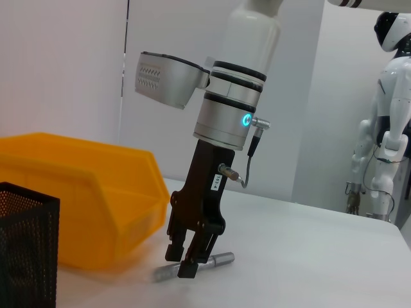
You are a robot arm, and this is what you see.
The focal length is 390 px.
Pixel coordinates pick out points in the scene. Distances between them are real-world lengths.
Straight-line distance, pixel 81,140 to pixel 209,203: 10.0 inches.
Comparing pixel 365,122 and the knife at 215,261, the more distant object is pixel 365,122.
The image puts pixel 327,49 at a depth of 95.1 inches.
